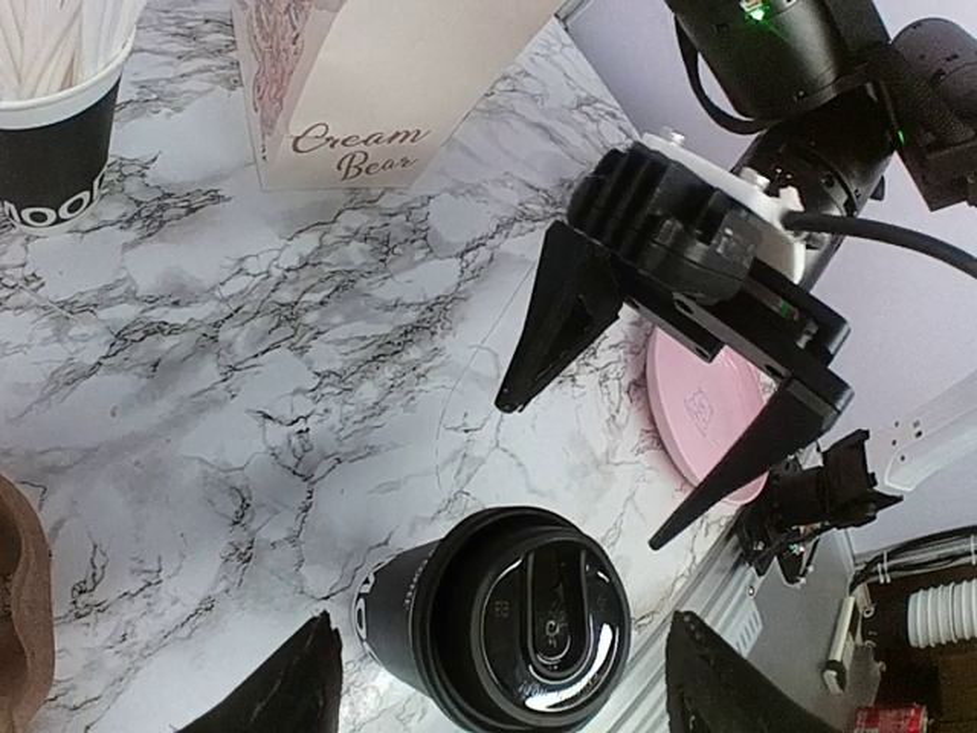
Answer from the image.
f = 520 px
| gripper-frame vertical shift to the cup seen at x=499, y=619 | 44mm down |
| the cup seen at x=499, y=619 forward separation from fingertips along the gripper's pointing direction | 42mm |
